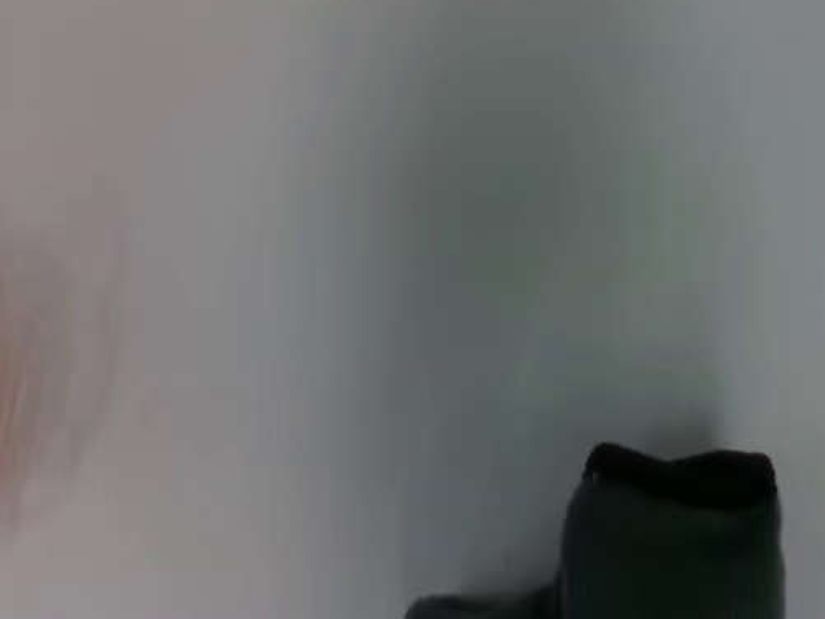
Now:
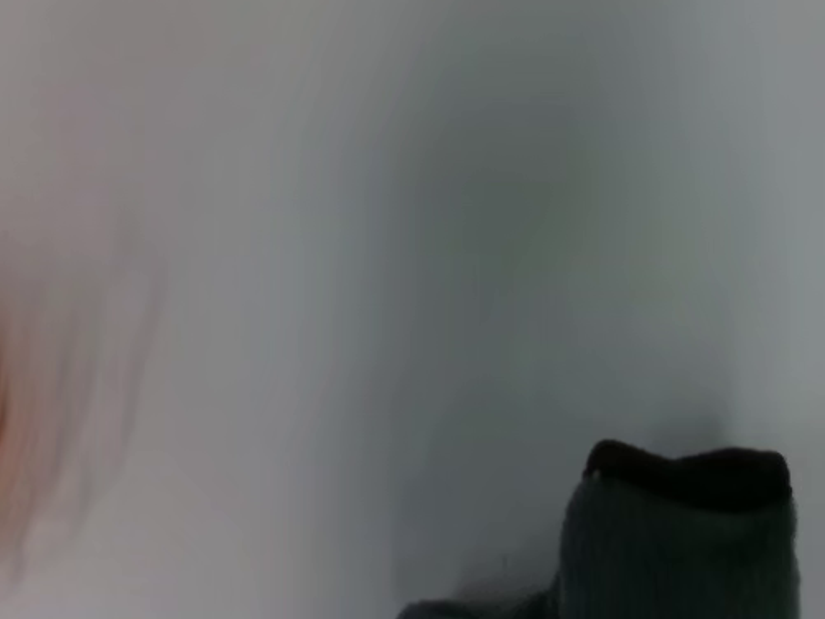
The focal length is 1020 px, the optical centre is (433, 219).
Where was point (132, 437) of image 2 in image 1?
[150, 440]
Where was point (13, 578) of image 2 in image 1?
[36, 576]
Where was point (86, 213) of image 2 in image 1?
[107, 228]
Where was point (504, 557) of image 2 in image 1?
[504, 554]
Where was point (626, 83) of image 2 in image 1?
[618, 106]
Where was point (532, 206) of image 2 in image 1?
[530, 222]
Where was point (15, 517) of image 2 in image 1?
[38, 517]
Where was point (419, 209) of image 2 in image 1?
[423, 225]
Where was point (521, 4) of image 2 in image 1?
[519, 32]
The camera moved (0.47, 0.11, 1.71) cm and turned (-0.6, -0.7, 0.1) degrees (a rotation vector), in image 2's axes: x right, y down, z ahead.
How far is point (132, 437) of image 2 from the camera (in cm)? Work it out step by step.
In image 1: (150, 440)
Lens distortion: small
With the camera's turn undone = (150, 440) rotated by (0.6, 0.7, -0.1) degrees = (164, 429)
Disparity in x = 164 - 132 = 32 px
Pixels from centre = 164 - 433 = -269 px
Depth = (focal length * move right - pixels from centre * move ahead) / disparity = (1020 * 0.47 - (-269) * 1.71) / 32 = (479.4 - (-459.99)) / 32 = 939.39 / 32 = 29.4 cm
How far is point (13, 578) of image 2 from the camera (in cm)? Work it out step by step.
In image 1: (36, 576)
Lens distortion: small
With the camera's turn undone = (36, 576) rotated by (0.6, 0.7, -0.1) degrees = (52, 563)
Disparity in x = 52 - 13 = 39 px
Pixels from centre = 52 - 433 = -381 px
Depth = (focal length * move right - pixels from centre * move ahead) / disparity = (1020 * 0.47 - (-381) * 1.71) / 39 = (479.4 - (-651.51)) / 39 = 1130.91 / 39 = 29.0 cm
